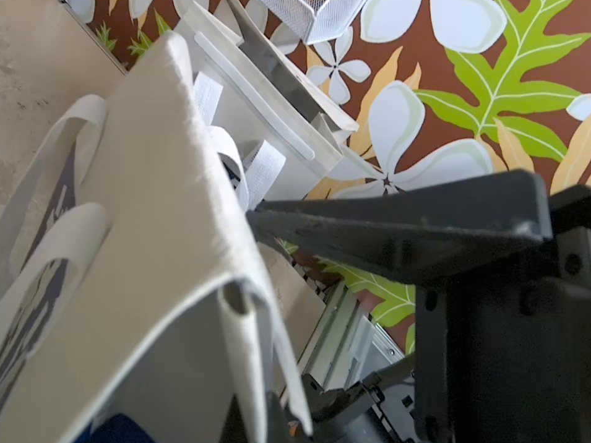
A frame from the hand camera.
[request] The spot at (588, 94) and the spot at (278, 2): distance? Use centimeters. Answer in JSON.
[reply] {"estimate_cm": 37.3}
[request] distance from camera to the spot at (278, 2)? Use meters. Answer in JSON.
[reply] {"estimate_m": 0.465}
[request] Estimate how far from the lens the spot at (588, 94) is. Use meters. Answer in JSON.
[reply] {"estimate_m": 0.506}
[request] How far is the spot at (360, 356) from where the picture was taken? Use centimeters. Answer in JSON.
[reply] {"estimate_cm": 67.5}
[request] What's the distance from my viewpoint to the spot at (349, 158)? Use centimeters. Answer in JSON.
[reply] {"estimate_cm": 64.8}
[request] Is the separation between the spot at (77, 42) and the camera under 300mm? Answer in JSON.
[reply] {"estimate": false}
